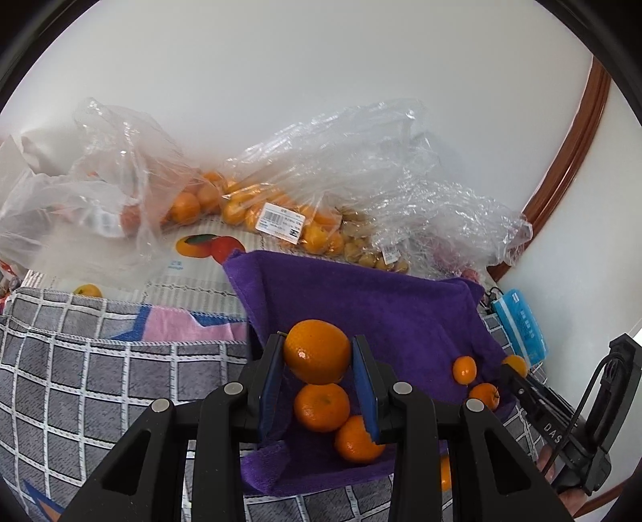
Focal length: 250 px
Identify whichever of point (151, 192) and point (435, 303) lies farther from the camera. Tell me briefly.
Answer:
Given point (151, 192) and point (435, 303), the farther one from the lens is point (435, 303).
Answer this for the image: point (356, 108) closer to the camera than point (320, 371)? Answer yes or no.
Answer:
No.
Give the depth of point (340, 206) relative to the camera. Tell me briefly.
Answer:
The distance between the lens and point (340, 206) is 32.8 centimeters.
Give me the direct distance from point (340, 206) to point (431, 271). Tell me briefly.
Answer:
The estimated distance from point (431, 271) to point (340, 206) is 17.8 centimeters.
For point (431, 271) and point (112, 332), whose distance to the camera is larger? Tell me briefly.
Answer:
Depth comparison of point (431, 271) and point (112, 332): the farther is point (431, 271).
